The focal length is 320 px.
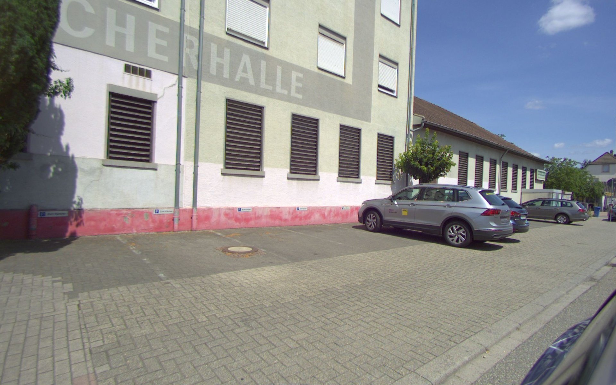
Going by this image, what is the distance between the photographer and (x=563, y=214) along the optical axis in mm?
19778

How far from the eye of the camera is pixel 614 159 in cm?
6372

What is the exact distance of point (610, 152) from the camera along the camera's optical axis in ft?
213

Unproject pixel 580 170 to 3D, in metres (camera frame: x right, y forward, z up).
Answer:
(30.90, 35.58, 1.99)

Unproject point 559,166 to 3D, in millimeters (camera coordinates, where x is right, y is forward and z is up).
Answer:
(29618, 36867, 2486)

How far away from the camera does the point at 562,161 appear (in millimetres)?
37255

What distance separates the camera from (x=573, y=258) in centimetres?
809

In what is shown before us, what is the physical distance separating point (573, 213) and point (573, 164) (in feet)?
99.6

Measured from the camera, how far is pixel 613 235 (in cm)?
1318

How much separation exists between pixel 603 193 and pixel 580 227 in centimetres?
3357

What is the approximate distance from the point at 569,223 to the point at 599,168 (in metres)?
64.4

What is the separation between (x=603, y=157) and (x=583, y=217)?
65.4 meters

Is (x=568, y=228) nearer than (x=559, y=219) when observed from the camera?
Yes

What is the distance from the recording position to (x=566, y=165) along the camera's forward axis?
36557 mm

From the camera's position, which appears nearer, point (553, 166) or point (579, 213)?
point (579, 213)

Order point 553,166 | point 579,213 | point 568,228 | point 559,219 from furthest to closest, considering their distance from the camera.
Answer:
point 553,166
point 559,219
point 579,213
point 568,228

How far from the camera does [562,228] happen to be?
16099 mm

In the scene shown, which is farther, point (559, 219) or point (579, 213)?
point (559, 219)

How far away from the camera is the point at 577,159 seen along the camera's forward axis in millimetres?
35968

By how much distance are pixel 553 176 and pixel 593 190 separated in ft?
26.1

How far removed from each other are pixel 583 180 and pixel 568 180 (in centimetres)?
151

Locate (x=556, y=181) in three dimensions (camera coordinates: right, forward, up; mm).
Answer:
(29588, 37342, 831)

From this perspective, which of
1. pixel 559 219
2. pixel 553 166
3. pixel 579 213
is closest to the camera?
pixel 579 213
